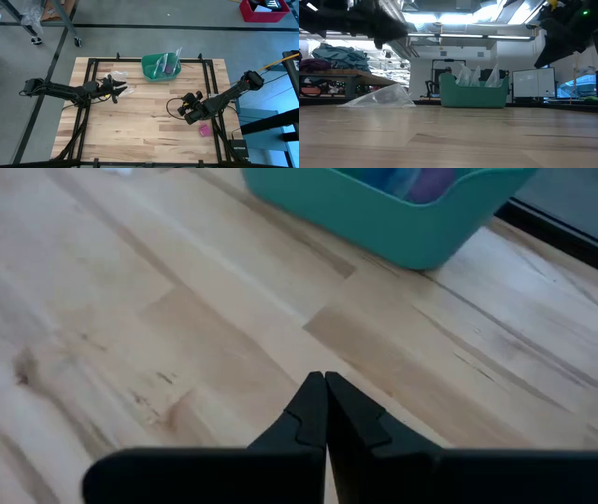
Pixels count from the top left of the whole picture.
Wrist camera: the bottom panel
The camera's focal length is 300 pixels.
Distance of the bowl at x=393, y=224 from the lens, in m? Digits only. 0.26
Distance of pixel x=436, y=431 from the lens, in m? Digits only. 0.22
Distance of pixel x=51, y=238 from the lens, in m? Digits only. 0.31
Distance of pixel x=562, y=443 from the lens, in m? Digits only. 0.22
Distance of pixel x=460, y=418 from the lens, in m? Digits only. 0.23
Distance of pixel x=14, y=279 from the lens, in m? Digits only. 0.28
